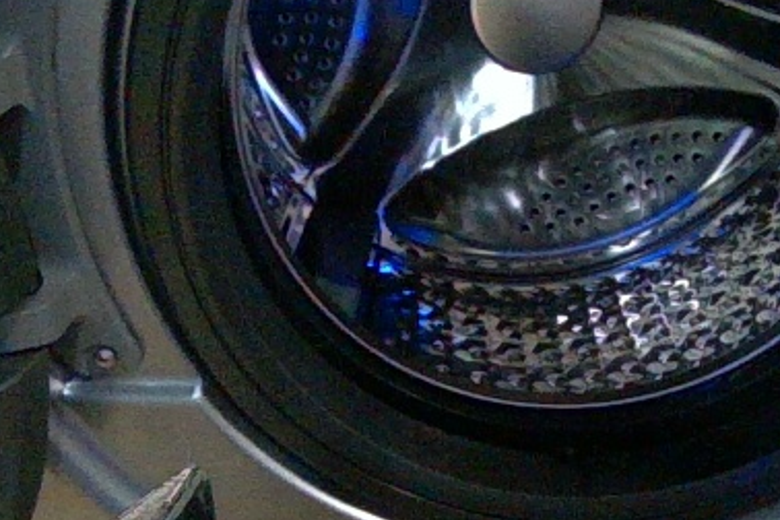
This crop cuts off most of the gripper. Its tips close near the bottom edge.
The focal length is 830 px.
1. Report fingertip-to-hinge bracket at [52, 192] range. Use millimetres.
250
